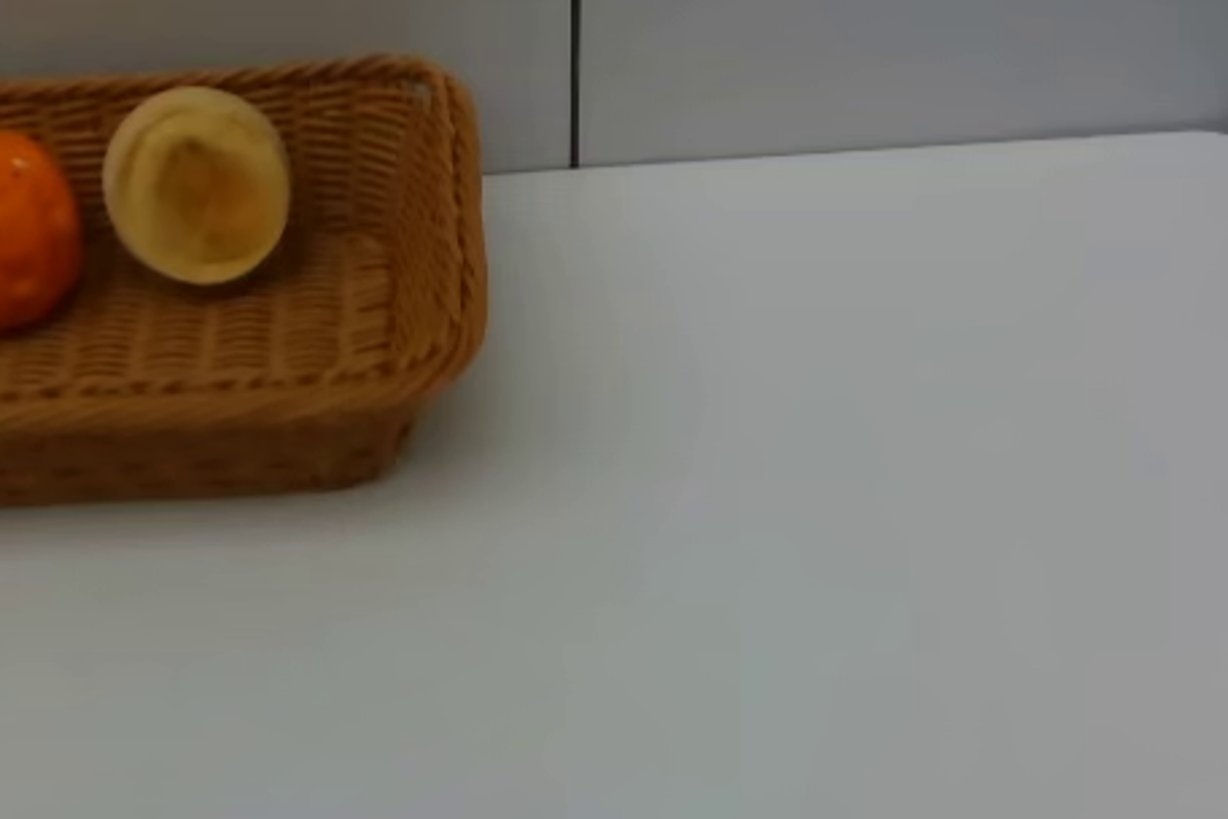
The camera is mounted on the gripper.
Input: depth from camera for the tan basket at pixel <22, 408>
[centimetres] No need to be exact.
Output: 47 centimetres
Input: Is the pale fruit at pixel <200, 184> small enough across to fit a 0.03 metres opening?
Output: no
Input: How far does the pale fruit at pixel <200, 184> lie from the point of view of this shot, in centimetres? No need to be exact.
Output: 56 centimetres
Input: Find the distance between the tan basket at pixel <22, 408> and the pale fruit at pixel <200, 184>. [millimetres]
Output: 132 millimetres
